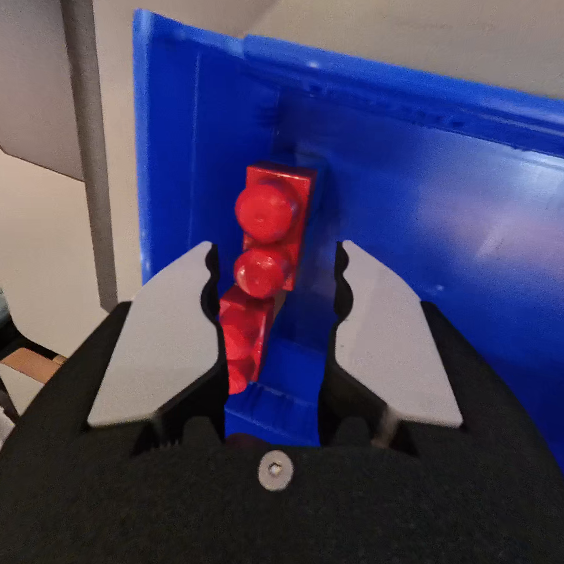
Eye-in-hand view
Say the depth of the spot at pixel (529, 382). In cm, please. 21.2
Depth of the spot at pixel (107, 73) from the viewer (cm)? 19.2
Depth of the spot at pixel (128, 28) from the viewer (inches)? 6.9
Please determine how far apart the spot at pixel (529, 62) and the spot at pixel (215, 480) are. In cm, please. 20.0
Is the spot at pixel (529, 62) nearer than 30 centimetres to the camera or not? yes
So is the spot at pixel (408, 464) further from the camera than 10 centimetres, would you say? no
